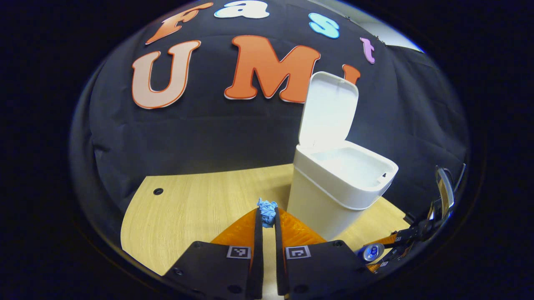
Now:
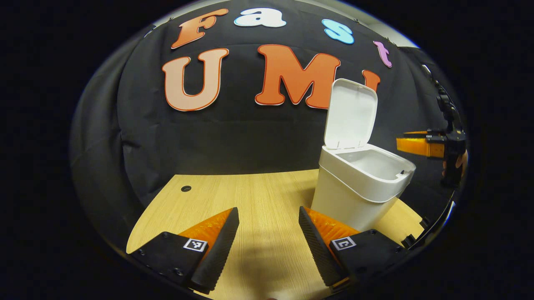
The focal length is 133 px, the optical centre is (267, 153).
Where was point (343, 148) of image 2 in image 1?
[319, 147]
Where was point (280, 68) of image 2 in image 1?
[254, 60]
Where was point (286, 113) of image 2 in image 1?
[258, 107]
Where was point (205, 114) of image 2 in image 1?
[171, 111]
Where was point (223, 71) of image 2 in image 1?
[192, 65]
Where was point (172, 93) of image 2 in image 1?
[138, 90]
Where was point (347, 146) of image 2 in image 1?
[323, 144]
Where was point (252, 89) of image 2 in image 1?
[223, 83]
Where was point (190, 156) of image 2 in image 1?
[159, 156]
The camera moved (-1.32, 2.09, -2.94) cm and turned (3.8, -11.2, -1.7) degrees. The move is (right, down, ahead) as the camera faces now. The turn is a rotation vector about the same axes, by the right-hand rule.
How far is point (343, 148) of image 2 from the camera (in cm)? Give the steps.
In image 1: (319, 147)
Lens distortion: too large to triangulate
Depth by eye ≈ 31.6 cm
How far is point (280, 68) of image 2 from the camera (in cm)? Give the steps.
In image 1: (254, 60)
Lens distortion: too large to triangulate
Depth by eye ≈ 41.3 cm
